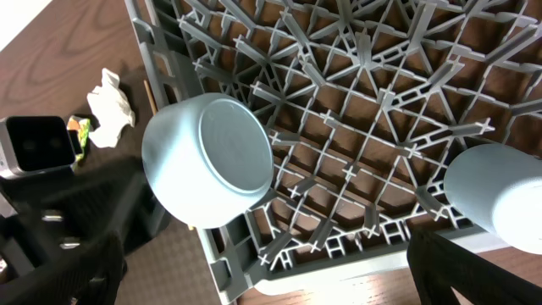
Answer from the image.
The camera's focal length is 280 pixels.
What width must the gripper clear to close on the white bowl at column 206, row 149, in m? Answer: around 0.105 metres
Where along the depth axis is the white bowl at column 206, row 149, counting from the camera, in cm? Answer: around 19.3 centimetres
